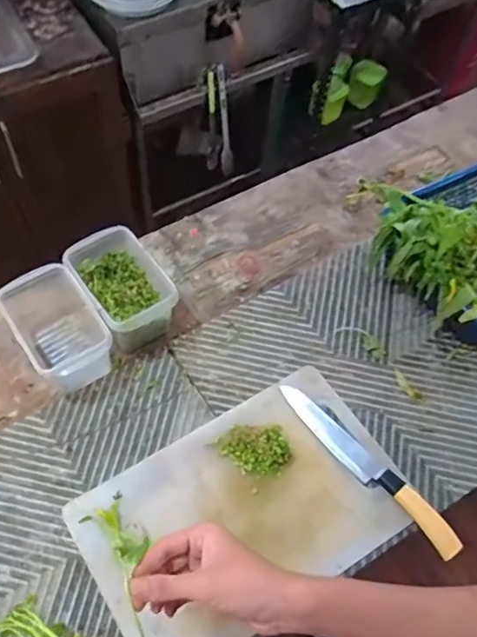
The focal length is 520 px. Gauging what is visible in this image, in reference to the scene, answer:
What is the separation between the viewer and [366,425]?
704mm

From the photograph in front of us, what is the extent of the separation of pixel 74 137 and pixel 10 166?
0.590 feet

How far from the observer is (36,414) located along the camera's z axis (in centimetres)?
68.0

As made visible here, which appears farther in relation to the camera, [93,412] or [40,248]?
[40,248]

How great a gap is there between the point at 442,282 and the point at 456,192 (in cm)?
32.2

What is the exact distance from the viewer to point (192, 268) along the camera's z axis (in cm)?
83.8

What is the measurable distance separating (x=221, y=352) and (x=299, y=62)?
1.19m

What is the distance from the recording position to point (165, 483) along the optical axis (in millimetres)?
633

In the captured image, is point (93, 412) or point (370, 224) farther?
point (370, 224)

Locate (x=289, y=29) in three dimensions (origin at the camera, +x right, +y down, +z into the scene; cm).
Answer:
(13.3, -77.4, 156.6)

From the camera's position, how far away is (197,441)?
67.1cm

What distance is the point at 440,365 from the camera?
77.1 cm

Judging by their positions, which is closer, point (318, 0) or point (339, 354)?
point (339, 354)

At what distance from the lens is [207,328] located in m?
0.78

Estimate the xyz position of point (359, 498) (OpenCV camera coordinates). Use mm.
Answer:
(155, 233, 648)

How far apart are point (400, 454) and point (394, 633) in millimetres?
317

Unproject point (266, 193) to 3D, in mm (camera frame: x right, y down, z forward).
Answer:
(44, -204, 921)

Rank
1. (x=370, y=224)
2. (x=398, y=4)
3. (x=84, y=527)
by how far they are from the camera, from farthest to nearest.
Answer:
(x=398, y=4) → (x=370, y=224) → (x=84, y=527)

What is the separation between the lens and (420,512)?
625 mm

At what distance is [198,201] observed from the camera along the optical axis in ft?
6.75

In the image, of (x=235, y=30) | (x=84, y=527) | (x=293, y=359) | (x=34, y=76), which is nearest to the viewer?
(x=84, y=527)

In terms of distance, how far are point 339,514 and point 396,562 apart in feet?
3.29

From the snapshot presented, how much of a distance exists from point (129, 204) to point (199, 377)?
1011 mm
